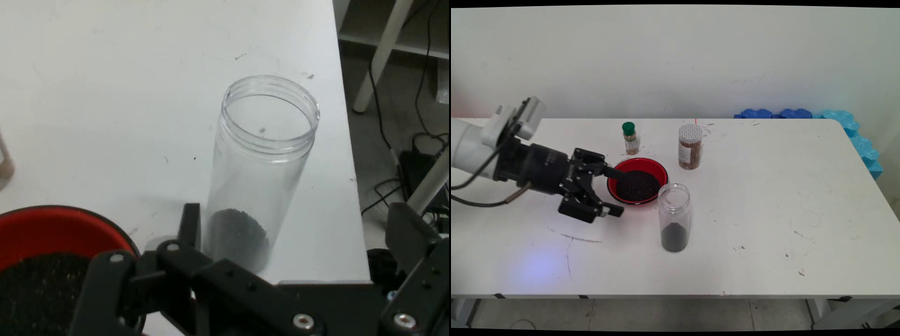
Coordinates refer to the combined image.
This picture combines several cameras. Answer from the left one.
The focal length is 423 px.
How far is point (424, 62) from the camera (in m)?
1.566
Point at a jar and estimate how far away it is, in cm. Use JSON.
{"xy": [263, 176], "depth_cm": 26.5}
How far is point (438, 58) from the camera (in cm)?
147.0
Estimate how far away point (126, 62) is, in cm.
55.5
